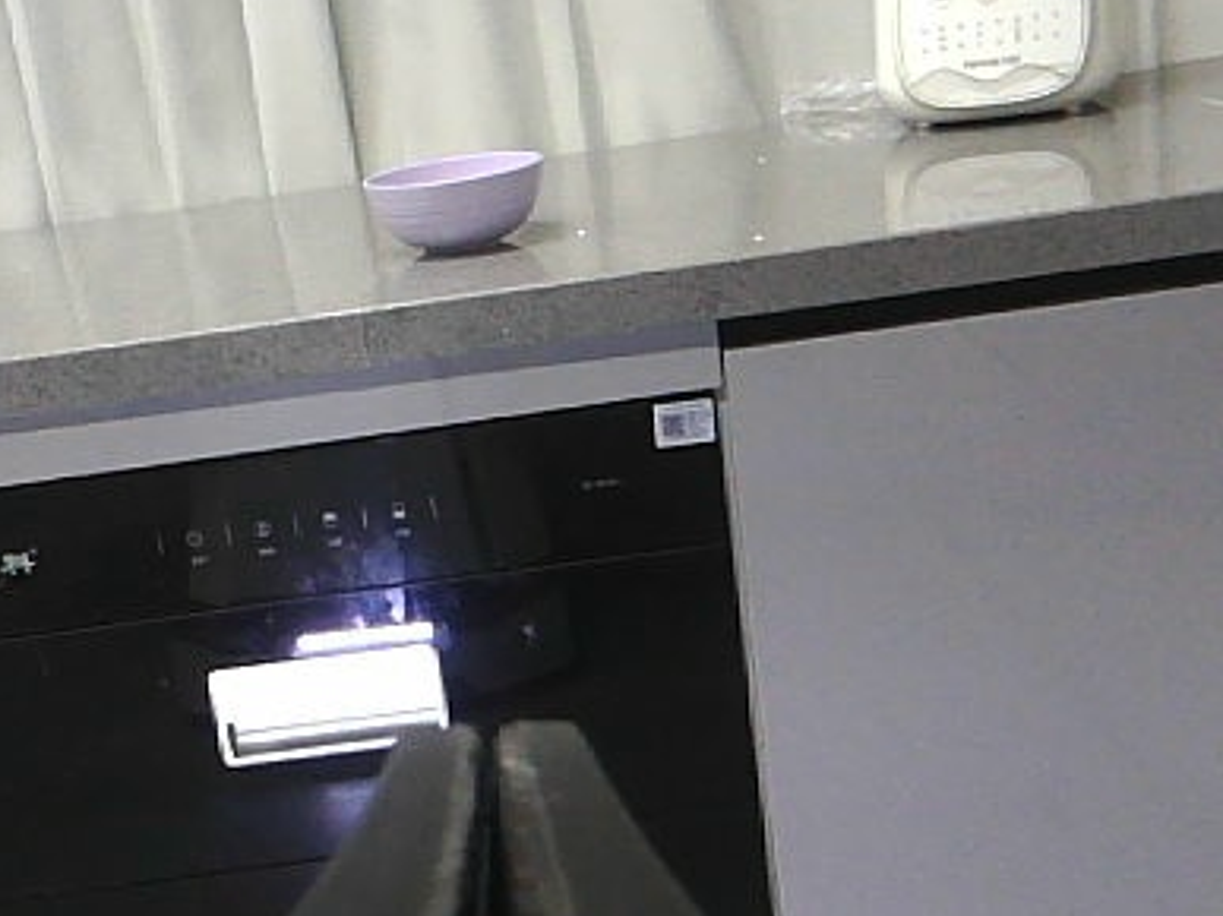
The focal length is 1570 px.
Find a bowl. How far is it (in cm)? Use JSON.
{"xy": [462, 200], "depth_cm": 109.2}
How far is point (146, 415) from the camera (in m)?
1.03
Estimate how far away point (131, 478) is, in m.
1.05
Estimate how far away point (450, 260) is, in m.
1.12
